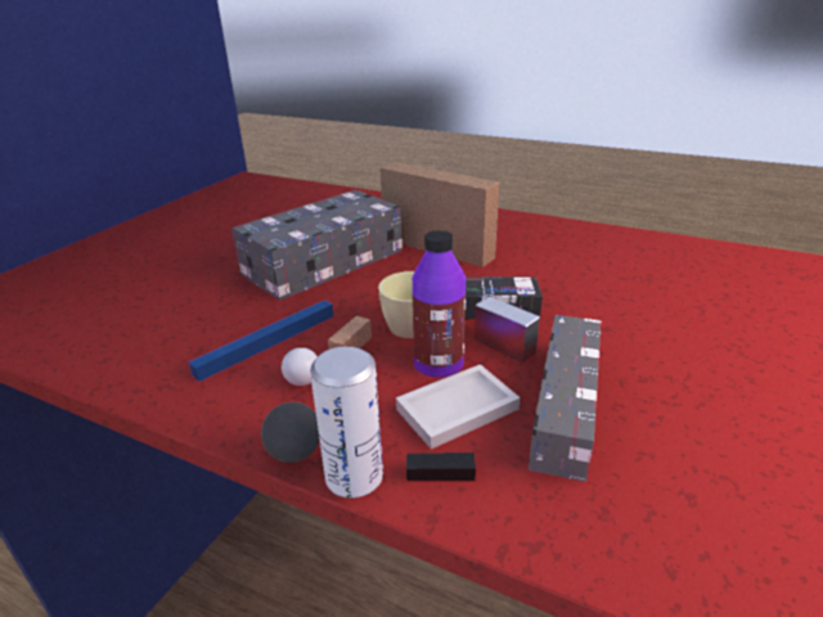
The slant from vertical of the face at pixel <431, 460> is 90 degrees.
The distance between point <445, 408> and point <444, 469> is 9 centimeters.
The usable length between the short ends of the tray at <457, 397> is 10 centimeters.
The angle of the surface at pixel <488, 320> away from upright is 0 degrees.
